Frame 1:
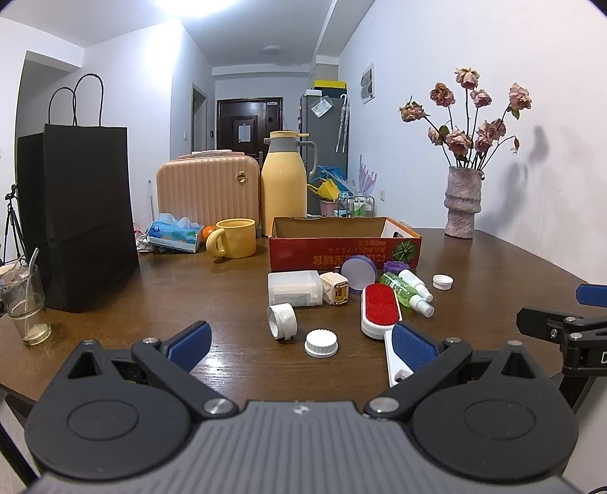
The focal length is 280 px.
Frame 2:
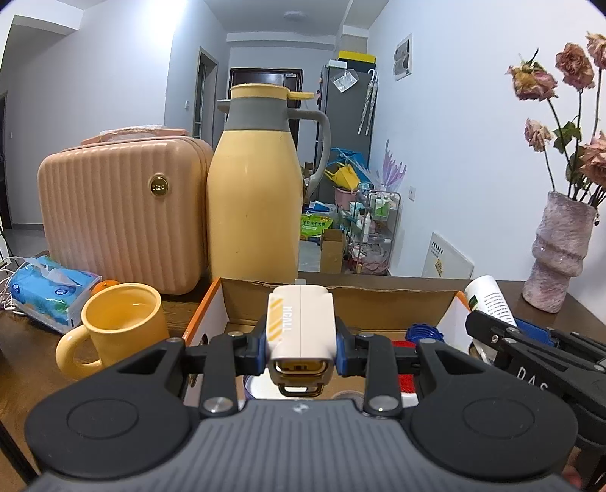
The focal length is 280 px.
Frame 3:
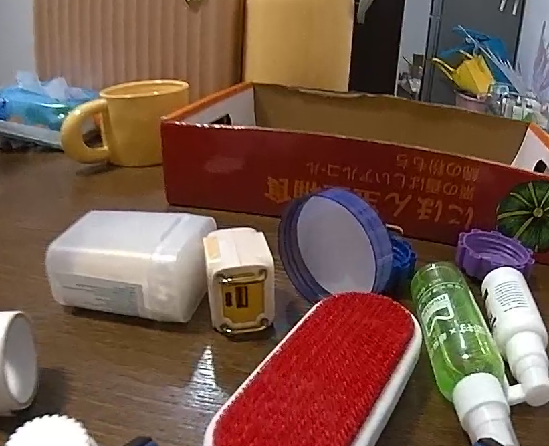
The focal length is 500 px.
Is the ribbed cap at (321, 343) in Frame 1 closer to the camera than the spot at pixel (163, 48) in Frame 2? yep
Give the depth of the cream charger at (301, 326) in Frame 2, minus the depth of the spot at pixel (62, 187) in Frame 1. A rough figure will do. -214 millimetres
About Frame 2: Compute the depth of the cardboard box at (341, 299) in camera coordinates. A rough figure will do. 354 millimetres
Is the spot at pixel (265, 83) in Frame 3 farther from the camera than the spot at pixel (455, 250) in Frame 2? nope
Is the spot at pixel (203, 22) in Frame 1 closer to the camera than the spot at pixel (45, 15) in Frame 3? nope
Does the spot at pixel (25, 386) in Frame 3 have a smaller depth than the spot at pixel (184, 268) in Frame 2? yep
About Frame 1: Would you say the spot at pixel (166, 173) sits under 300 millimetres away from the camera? nope
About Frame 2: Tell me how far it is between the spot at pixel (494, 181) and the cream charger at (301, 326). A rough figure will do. 1132 millimetres
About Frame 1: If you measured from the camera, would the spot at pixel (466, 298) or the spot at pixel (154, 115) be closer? the spot at pixel (466, 298)
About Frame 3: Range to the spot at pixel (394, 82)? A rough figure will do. 4508 millimetres
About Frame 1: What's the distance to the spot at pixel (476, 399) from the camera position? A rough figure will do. 54 millimetres
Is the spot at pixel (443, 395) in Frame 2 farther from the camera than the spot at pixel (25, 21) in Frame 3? nope
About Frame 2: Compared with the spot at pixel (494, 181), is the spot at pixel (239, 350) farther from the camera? nope
